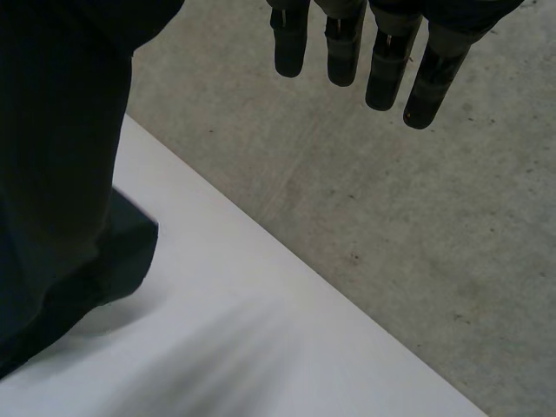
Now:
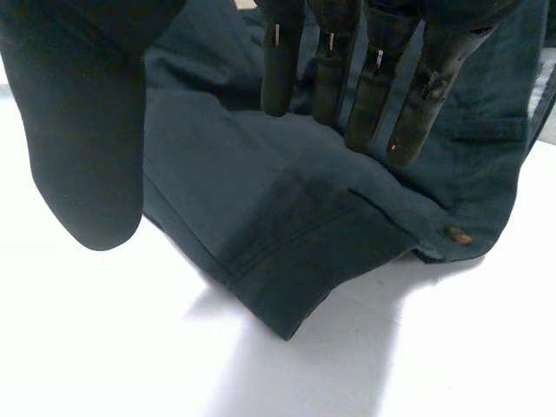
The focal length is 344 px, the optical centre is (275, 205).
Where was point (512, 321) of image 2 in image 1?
out of view
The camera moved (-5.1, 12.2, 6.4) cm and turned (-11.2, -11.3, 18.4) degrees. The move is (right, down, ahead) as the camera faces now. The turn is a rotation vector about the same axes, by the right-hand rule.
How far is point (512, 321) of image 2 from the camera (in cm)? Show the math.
In image 1: out of view, so can't triangulate
Depth by eye ≈ 18.4 cm
